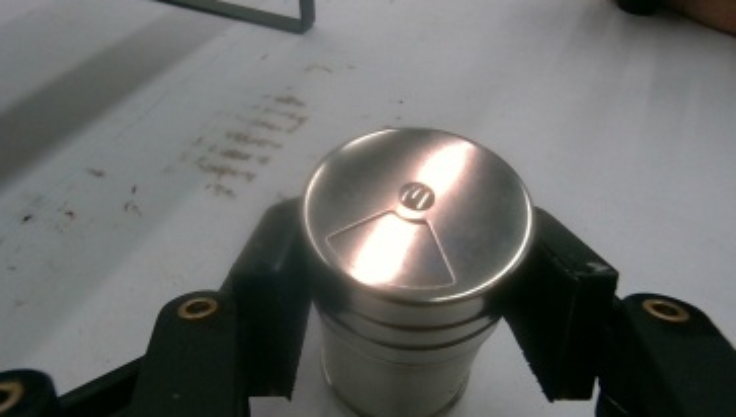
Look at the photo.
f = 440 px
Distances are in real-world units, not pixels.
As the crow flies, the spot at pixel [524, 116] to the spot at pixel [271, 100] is 12.7 cm.
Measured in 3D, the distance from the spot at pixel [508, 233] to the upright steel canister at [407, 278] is 1.6 cm.
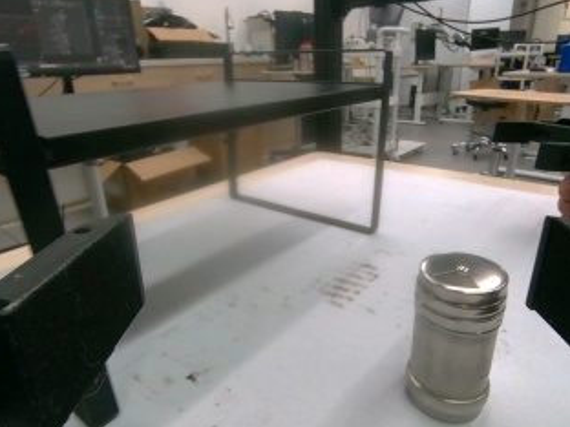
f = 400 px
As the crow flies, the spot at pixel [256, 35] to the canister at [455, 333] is 345.8 cm.
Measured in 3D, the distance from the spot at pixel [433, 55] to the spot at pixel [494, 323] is 437.4 cm.
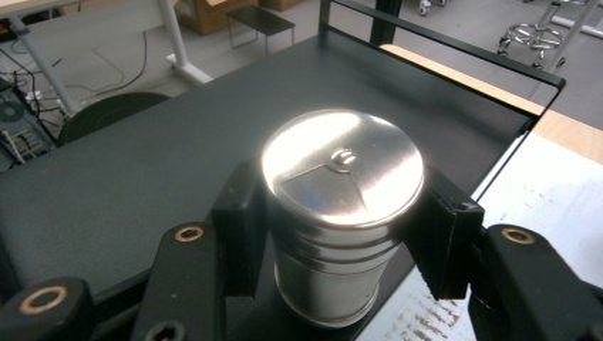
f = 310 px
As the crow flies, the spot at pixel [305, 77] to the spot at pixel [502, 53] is 216.9 cm.
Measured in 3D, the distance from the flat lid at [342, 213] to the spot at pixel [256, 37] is 218.8 cm.
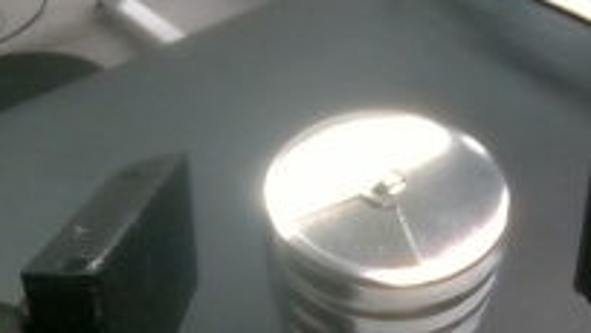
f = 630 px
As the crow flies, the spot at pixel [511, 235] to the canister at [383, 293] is 11.9 cm.
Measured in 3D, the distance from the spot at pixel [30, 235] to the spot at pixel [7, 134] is 5.2 cm.
